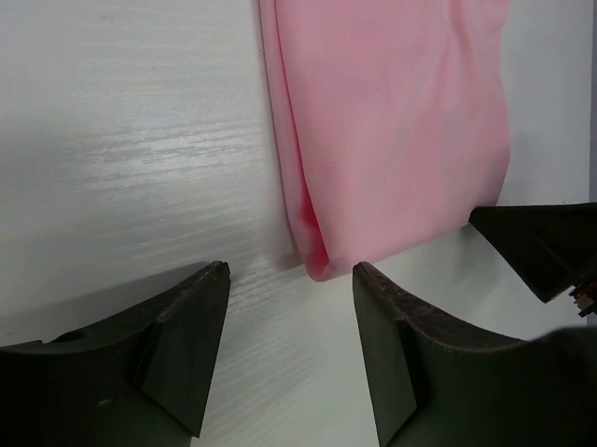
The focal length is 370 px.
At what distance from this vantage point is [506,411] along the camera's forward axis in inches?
1.73

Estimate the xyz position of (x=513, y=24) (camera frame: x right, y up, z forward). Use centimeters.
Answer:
(18.6, 17.9, 31.6)

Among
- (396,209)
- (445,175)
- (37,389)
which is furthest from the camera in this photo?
(445,175)

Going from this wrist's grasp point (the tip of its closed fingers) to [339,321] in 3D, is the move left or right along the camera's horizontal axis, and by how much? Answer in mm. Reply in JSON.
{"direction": "right", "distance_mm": 27}

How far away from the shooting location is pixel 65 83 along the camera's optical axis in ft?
0.37

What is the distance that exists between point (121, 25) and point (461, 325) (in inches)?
5.41

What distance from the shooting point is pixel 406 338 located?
0.07 m

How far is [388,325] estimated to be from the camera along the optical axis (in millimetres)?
87

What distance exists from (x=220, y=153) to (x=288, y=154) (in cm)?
3.2

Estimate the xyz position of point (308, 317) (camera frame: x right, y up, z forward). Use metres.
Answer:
(0.004, -0.045, 0.184)

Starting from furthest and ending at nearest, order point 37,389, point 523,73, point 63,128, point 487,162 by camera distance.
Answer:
point 523,73 → point 487,162 → point 63,128 → point 37,389

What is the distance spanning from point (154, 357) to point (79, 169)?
0.232 ft

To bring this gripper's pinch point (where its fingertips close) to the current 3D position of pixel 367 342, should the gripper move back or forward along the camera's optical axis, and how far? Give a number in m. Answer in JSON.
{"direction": "back", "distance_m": 0.034}

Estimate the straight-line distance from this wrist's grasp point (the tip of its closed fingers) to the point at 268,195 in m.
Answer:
0.04

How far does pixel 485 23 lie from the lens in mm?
272

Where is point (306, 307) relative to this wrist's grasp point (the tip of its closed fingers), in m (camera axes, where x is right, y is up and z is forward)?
(0.008, -0.023, 0.033)

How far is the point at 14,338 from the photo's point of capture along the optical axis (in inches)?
4.27

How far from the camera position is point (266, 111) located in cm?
15.9

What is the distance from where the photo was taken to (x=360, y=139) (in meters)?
0.18

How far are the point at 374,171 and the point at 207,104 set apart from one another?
0.09m

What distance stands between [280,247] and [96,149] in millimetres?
84

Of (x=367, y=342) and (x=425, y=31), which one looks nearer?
(x=367, y=342)

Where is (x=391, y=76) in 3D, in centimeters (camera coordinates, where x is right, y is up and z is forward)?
(4.9, 8.3, 19.8)

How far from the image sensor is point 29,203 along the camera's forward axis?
108mm

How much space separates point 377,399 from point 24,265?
0.364 ft

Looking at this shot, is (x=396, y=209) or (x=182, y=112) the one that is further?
(x=396, y=209)

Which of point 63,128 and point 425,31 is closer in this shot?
point 63,128
